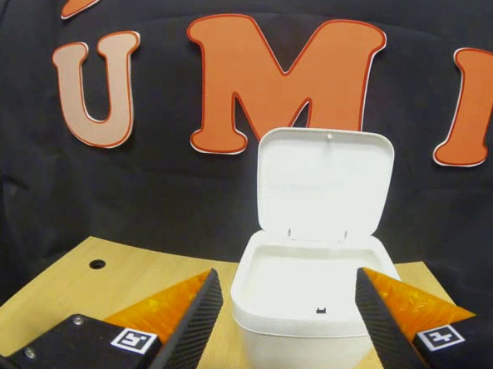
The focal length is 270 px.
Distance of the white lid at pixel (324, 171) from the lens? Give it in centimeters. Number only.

36.6

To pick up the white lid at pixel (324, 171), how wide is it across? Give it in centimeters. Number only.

18.8

